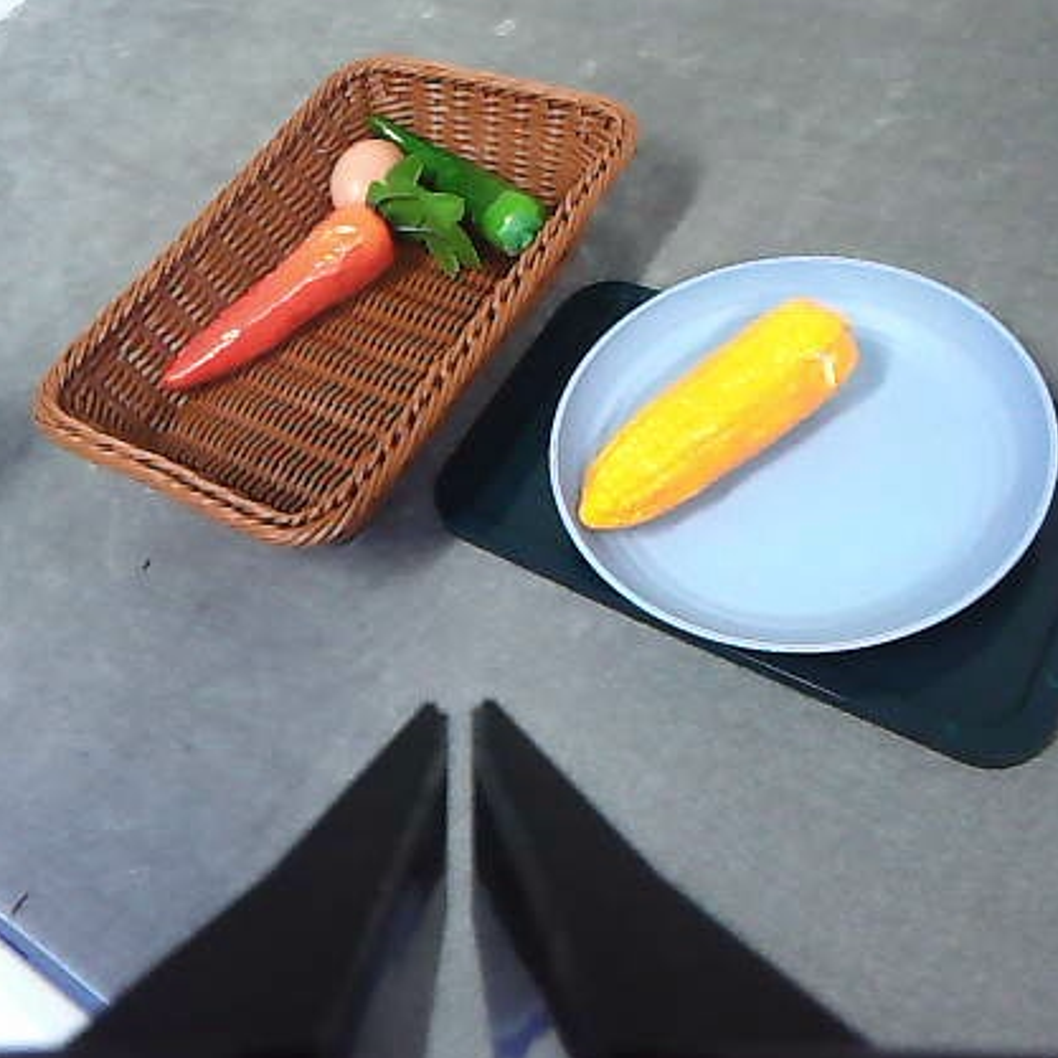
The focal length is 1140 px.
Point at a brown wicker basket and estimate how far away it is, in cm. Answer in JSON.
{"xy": [267, 427], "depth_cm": 56.3}
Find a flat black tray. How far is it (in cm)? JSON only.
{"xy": [1046, 691], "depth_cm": 40.5}
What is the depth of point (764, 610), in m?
0.45
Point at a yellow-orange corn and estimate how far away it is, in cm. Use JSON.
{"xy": [719, 412], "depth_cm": 46.1}
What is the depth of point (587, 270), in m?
0.59
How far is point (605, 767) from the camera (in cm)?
43.3
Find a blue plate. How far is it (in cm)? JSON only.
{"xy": [889, 516], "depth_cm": 45.8}
